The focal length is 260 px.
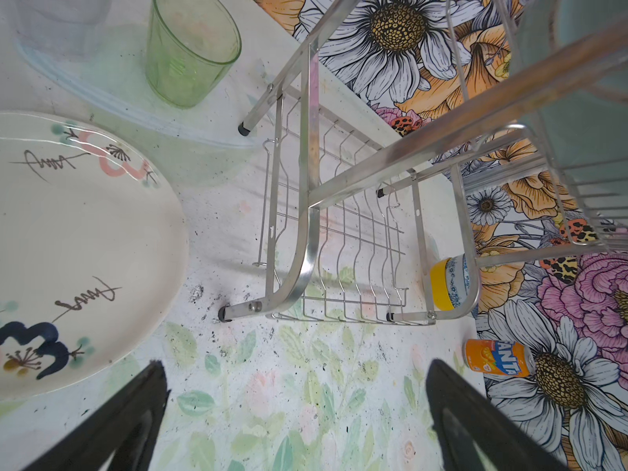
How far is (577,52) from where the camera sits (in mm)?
92

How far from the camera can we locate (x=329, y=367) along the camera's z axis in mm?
369

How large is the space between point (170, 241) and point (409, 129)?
0.671 meters

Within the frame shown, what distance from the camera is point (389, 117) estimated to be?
68.4 cm

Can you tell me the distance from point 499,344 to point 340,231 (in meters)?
0.445

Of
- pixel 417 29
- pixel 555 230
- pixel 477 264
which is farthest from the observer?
pixel 555 230

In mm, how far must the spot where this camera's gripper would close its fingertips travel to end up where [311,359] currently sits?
275

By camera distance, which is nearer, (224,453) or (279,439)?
(224,453)

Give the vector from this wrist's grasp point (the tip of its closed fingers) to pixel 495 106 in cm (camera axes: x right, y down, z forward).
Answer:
(7.9, -9.6, 1.3)

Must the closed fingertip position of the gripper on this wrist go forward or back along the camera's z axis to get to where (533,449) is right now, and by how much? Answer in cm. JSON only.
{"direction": "back", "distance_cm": 3.2}

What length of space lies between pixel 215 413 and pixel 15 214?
23.2cm

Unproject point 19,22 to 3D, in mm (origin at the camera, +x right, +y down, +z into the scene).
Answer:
(-259, -175, 210)

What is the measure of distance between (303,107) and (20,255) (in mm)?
244

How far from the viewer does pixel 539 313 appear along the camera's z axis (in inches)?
27.76

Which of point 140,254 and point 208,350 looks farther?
point 208,350

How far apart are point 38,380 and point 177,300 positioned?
0.347 feet

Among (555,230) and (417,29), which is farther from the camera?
(555,230)

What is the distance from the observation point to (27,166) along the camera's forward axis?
195 mm

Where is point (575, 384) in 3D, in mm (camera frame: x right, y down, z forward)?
(572, 306, 632)

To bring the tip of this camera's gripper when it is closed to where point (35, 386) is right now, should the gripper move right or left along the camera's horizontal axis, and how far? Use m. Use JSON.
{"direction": "left", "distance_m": 0.179}

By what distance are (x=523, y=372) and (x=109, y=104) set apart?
2.600 ft

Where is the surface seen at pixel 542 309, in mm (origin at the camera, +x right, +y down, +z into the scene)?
(567, 172, 704)

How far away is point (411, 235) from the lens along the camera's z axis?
0.611 m

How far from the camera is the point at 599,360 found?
615 millimetres

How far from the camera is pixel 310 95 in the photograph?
0.742ft

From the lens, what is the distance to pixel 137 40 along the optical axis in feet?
0.929

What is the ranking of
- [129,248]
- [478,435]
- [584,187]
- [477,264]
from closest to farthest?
1. [478,435]
2. [584,187]
3. [129,248]
4. [477,264]
